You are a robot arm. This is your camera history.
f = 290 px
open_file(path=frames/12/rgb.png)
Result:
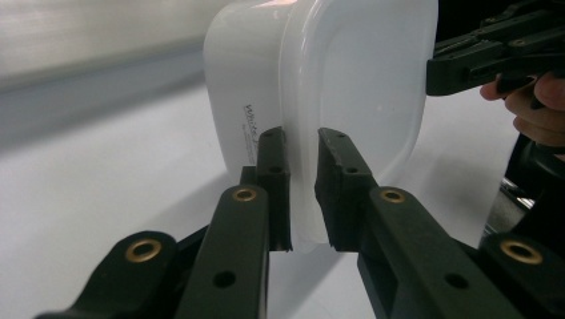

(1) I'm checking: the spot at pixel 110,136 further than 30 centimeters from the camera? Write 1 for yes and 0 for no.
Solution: 0
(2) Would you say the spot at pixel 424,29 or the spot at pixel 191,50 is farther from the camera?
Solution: The spot at pixel 191,50
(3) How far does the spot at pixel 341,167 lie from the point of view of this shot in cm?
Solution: 8.5 centimeters
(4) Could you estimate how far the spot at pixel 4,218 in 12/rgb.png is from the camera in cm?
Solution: 14.5 centimeters
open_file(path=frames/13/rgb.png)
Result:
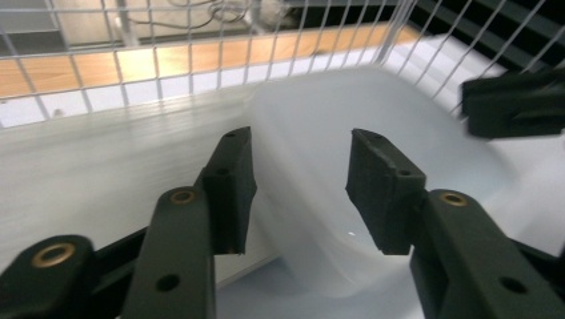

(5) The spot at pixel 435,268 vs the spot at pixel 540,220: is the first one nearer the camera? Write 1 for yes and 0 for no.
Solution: 1
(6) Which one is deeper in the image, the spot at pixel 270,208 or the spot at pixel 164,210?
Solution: The spot at pixel 270,208
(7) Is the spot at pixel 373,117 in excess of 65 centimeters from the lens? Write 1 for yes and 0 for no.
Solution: 0
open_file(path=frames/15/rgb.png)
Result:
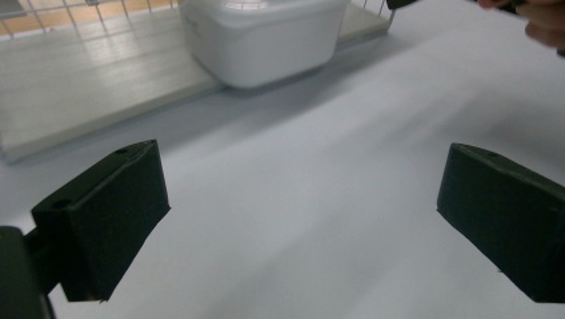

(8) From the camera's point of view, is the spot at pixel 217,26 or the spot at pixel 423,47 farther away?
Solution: The spot at pixel 423,47
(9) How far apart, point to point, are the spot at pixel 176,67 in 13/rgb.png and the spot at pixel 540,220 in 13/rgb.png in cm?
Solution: 35.5 centimeters
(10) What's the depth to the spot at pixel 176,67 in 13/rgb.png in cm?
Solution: 28.2 centimeters
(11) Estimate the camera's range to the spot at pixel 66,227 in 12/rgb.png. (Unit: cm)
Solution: 15.1 centimeters
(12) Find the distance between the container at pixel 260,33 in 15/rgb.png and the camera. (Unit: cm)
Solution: 20.3 centimeters
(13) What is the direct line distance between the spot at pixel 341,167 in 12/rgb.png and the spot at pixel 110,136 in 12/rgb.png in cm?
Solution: 17.0 centimeters
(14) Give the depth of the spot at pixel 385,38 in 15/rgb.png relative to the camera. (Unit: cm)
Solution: 35.6 centimeters
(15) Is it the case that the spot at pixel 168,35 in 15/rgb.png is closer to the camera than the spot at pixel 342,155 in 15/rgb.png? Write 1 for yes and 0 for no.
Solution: 0
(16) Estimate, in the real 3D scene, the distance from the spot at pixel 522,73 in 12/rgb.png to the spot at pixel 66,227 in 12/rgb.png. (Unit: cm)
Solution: 26.8 centimeters
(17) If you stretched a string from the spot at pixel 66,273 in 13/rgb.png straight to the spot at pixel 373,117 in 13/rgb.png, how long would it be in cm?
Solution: 25.5 centimeters
